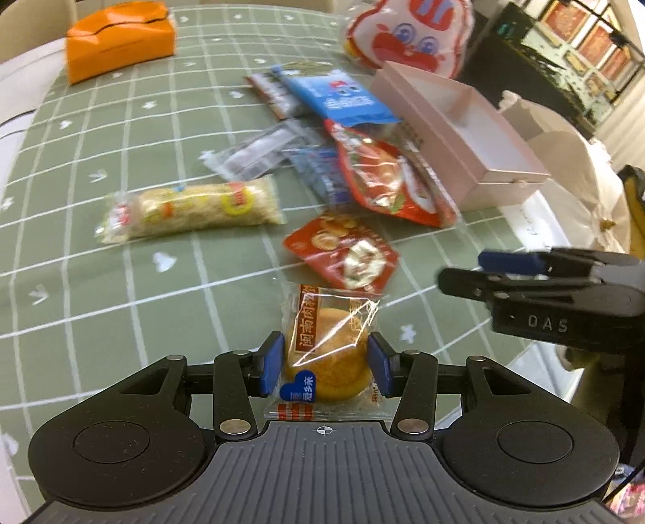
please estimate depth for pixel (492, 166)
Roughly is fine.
16 in
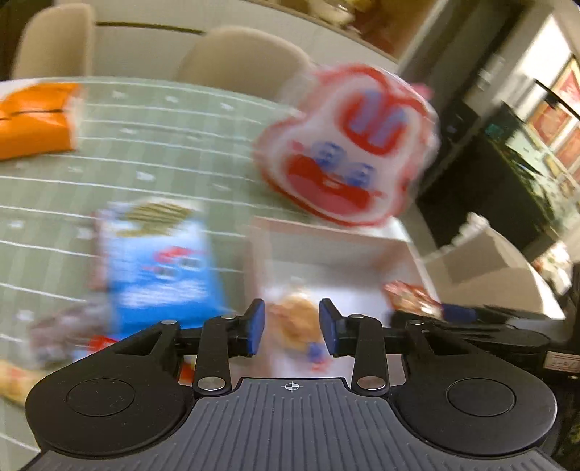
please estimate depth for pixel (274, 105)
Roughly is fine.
19 in
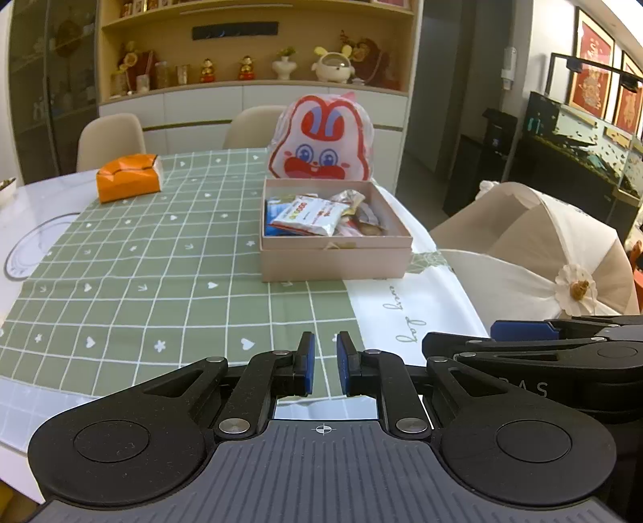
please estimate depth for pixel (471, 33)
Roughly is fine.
85 in
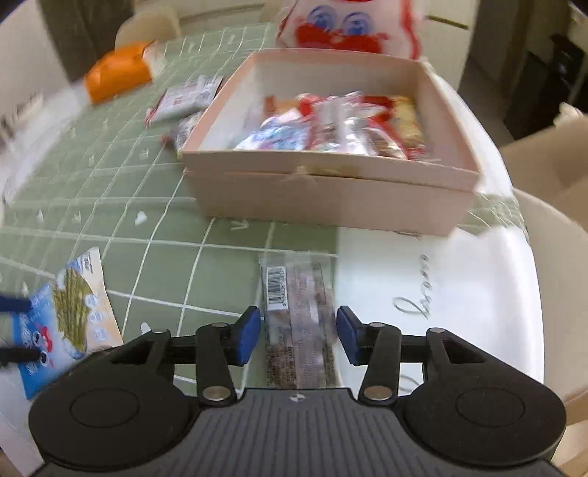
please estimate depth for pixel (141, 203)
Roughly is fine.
9 in
